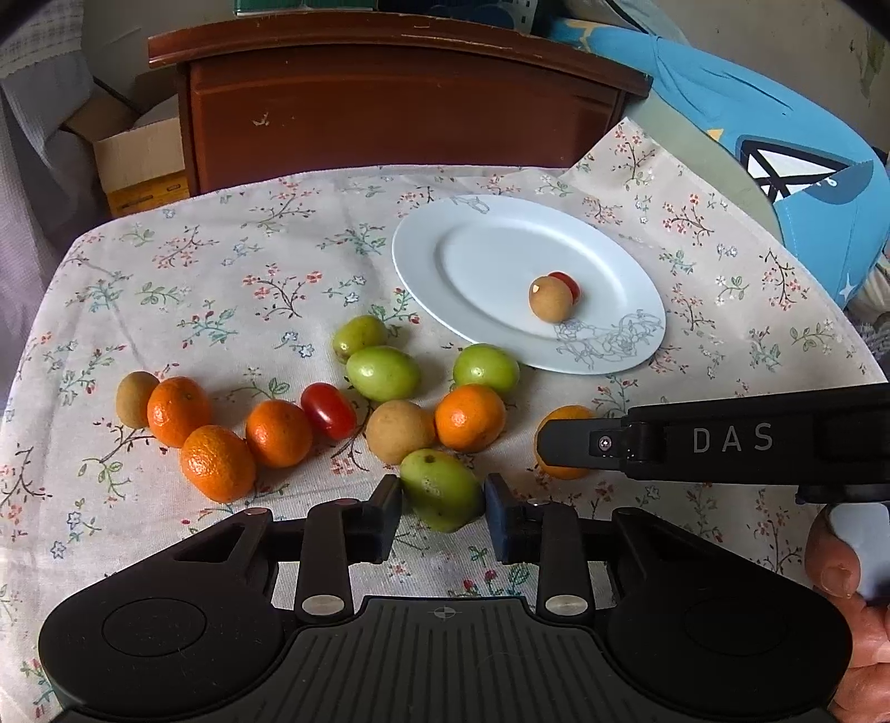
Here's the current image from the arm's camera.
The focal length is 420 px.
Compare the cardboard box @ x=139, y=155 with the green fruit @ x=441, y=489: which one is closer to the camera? the green fruit
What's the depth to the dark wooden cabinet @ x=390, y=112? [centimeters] approx. 31 centimeters
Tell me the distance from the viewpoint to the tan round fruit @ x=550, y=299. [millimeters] approx. 243 millimeters
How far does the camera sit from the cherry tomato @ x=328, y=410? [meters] approx. 0.18 meters
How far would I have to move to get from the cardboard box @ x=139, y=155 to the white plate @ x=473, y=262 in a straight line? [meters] approx. 0.41 meters
